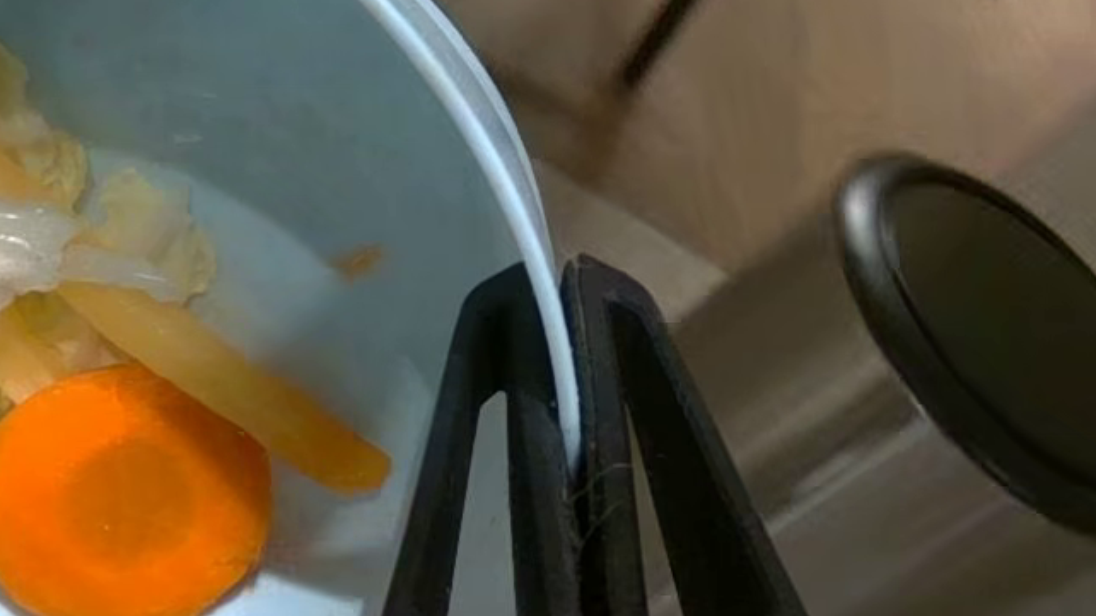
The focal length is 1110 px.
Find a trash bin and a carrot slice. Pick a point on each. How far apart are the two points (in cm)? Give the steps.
Trash bin: pixel (921, 359), depth ≈ 43.1 cm
Carrot slice: pixel (116, 478), depth ≈ 16.5 cm
Gap in the image plane ≈ 22.8 cm
Depth gap = 43.1 - 16.5 = 26.6 cm
Total distance = √(gap in the image plane² + depth gap²) = √(22.8² + 26.6²) = 35.0 cm
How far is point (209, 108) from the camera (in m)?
0.160
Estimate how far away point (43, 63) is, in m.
0.157
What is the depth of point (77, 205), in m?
0.164
